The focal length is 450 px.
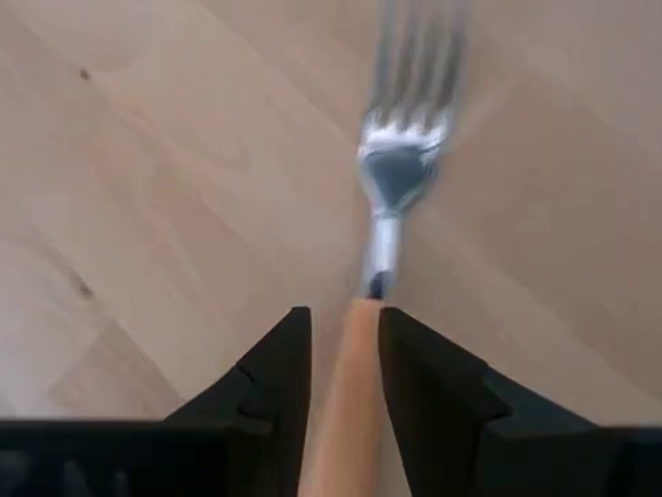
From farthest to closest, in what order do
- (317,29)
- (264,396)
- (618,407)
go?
(317,29)
(618,407)
(264,396)

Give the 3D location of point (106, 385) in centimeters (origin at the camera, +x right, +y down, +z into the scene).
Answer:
(-7.4, 4.5, 14.4)

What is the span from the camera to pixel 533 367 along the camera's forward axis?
0.415 ft

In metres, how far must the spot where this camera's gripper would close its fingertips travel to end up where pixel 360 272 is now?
0.029

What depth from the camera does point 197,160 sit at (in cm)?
14.8

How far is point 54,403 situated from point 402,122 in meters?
0.147

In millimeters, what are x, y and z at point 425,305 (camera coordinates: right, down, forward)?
(27, 17, 132)

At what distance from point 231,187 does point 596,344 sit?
0.116 meters

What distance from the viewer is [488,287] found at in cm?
13.0

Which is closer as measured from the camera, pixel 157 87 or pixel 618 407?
pixel 618 407

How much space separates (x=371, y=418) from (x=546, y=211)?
7.7cm

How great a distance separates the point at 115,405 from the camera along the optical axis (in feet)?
0.467

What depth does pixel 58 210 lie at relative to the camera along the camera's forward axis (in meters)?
0.154

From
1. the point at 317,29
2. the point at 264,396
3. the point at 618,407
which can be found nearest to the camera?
the point at 264,396

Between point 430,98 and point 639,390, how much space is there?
3.89 inches

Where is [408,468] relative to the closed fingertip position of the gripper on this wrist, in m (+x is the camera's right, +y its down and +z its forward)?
(0.010, 0.023, -0.024)

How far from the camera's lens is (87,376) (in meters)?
0.145

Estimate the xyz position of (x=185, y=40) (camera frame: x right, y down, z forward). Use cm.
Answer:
(-5.1, -7.3, 15.4)

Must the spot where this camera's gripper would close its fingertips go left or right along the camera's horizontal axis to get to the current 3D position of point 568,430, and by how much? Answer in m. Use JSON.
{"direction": "right", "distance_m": 0.024}

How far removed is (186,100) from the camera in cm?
15.1

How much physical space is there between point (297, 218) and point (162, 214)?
4.7cm

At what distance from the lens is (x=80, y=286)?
149 millimetres

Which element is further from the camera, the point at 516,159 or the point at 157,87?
the point at 157,87

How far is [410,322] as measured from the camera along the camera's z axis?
0.094m

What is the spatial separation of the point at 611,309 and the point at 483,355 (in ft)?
0.118

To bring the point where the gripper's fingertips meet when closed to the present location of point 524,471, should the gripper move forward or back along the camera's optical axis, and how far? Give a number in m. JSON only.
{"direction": "back", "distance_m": 0.059}

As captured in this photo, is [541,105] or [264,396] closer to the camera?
[264,396]
